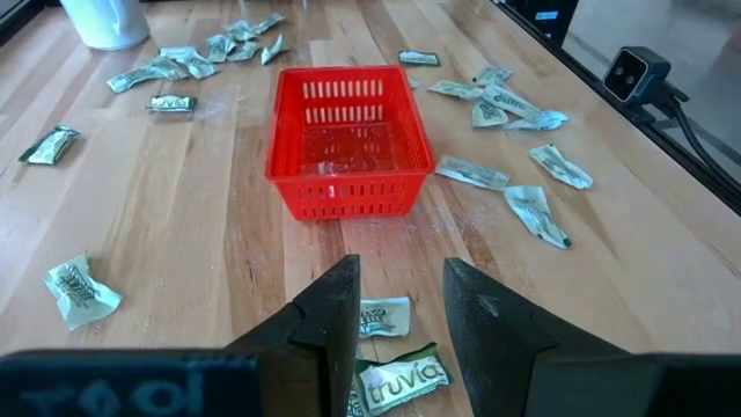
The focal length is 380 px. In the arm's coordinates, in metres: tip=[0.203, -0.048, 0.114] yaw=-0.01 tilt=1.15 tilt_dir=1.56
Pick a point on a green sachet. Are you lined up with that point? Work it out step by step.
Green sachet: at (397, 381)
Going straight down, the gripper lands: below the picture
Error right in the picture ~ 0.002 m
Error up in the picture ~ 0.016 m
Picture right, in the arm's axes = (cos(yaw), sin(yaw)) = (cos(-0.01), sin(-0.01)) = (1.000, -0.010)
Picture up, in the arm's axes = (-sin(yaw), cos(yaw)) = (0.010, 1.000)
Move = error right * picture right + error up * picture up = 0.002 * (1.000, -0.010) + 0.016 * (0.010, 1.000) = (0.002, 0.016) m
New position = tip + move = (0.203, -0.048) + (0.002, 0.016) = (0.205, -0.032) m
Length of the move = sqrt(0.002**2 + 0.016**2) = 0.016 m
Lined up (within 0.02 m)? 0.016 < 0.02, so yes
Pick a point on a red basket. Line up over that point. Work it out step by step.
Red basket: at (349, 163)
Going straight down, the gripper lands: below the picture
Error right in the picture ~ -0.034 m
Error up in the picture ~ 0.207 m
Picture right, in the arm's axes = (cos(yaw), sin(yaw)) = (cos(-0.01), sin(-0.01)) = (1.000, -0.010)
Picture up, in the arm's axes = (-sin(yaw), cos(yaw)) = (0.010, 1.000)
Move = error right * picture right + error up * picture up = -0.034 * (1.000, -0.010) + 0.207 * (0.010, 1.000) = (-0.032, 0.207) m
New position = tip + move = (0.203, -0.048) + (-0.032, 0.207) = (0.171, 0.159) m
Length of the move = sqrt((-0.032)**2 + 0.207**2) = 0.209 m
Lined up before moving (within 0.02 m)? 0.209 >= 0.02, so no
